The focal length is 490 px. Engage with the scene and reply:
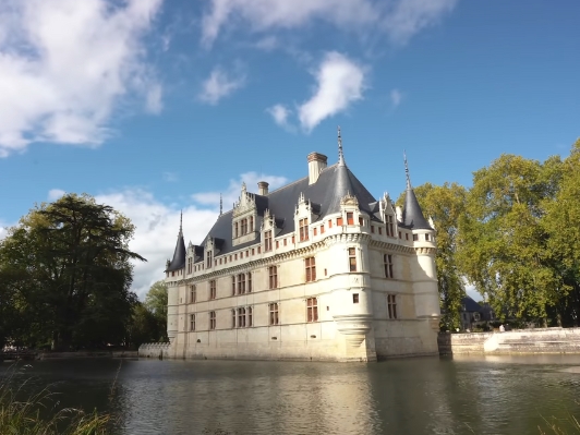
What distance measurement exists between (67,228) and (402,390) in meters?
34.9

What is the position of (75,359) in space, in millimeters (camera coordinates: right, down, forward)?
(-17206, 11379, 38673)

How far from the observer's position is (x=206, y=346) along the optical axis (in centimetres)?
3864

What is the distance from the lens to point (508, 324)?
156ft

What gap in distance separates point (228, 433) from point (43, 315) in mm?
35071

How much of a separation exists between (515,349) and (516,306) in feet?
20.7

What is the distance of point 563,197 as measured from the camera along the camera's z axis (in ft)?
96.7

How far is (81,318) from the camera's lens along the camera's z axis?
3886 cm

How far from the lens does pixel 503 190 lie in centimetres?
3579

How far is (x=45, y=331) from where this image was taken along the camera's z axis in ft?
128

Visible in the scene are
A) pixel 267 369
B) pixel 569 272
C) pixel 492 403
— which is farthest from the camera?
pixel 569 272

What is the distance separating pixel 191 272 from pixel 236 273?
6.70 m

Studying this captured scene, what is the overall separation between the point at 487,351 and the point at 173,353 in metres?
25.0

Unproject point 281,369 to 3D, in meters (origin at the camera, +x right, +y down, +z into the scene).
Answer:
(-0.42, 7.38, 23.87)

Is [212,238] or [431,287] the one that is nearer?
[431,287]

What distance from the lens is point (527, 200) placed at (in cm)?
3576

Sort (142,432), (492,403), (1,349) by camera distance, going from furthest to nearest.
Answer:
1. (1,349)
2. (492,403)
3. (142,432)

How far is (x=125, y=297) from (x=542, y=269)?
32.3 metres

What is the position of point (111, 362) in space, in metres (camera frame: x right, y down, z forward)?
(-12.62, 10.26, 34.17)

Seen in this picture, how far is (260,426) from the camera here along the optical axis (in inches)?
357

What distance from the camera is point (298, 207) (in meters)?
32.7

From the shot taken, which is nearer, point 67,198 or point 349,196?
point 349,196
